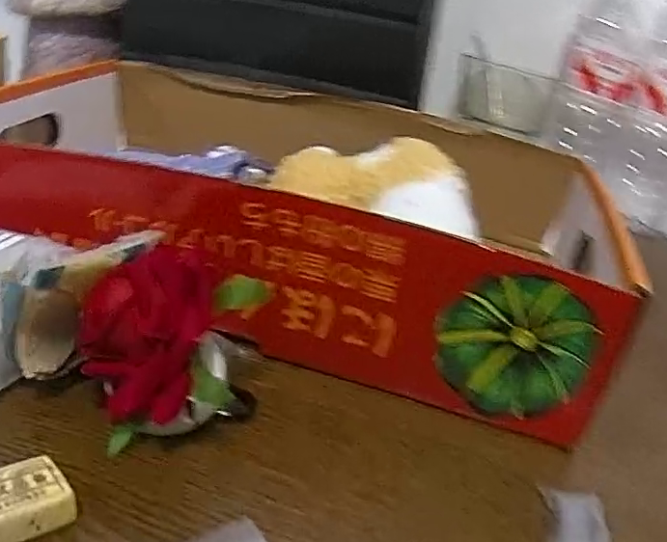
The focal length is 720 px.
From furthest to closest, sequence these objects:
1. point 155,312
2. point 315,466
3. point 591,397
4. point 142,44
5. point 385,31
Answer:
point 142,44 → point 385,31 → point 591,397 → point 315,466 → point 155,312

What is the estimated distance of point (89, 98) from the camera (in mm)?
464

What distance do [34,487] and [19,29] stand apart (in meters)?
0.729

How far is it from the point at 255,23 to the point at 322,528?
471 mm

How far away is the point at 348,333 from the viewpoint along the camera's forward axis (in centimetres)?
27.5

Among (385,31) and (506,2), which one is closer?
(385,31)

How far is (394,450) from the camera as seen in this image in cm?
25.0

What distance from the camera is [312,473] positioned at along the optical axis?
0.754 feet

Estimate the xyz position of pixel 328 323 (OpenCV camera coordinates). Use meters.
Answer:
(-0.002, 0.020, 0.275)

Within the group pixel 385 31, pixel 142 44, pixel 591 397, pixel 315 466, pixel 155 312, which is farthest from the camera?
pixel 142 44

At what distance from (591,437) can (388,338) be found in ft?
0.328

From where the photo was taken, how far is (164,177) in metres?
0.265

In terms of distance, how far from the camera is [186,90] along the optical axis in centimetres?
49.2

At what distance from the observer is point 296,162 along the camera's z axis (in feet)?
1.232

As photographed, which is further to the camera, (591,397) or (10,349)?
(591,397)

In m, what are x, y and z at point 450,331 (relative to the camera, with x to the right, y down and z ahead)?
(0.043, 0.021, 0.264)

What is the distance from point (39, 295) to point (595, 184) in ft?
1.011

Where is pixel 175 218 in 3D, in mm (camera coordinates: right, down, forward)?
(-60, -21, 272)

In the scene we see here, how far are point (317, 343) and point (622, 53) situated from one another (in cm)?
44.6

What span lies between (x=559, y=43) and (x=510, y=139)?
24.0 centimetres

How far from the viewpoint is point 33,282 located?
8.33 inches

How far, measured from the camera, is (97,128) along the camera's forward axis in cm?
48.1

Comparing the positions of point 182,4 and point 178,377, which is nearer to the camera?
point 178,377
